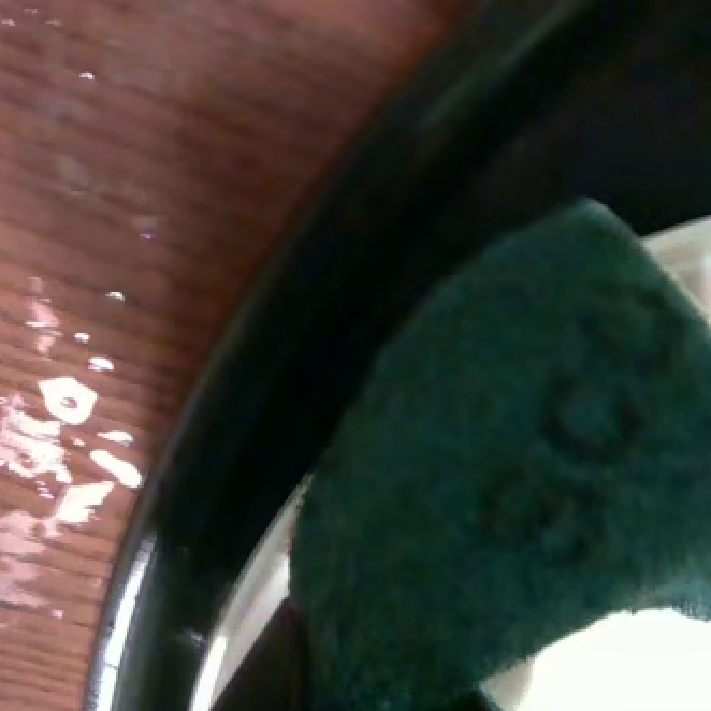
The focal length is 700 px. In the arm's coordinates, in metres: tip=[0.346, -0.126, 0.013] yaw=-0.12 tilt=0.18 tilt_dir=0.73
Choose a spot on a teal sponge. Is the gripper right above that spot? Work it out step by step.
Teal sponge: at (540, 473)
Where the gripper would land: (329, 546)
Offset right in the picture ≈ 0.020 m
Offset up in the picture ≈ 0.030 m
Picture right, in the arm's axes = (cos(yaw), sin(yaw)) = (cos(-0.12), sin(-0.12)) = (0.993, -0.120)
Picture up, in the arm's axes = (-sin(yaw), cos(yaw)) = (0.120, 0.993)
Move = offset right * picture right + offset up * picture up = 0.020 * (0.993, -0.120) + 0.030 * (0.120, 0.993) = (0.023, 0.027) m
Target = tip + move = (0.346, -0.126) + (0.023, 0.027) = (0.369, -0.099) m
Length of the move = sqrt(0.023^2 + 0.027^2) = 0.035 m
Lined up (within 0.02 m)? 0.035 >= 0.02, so no
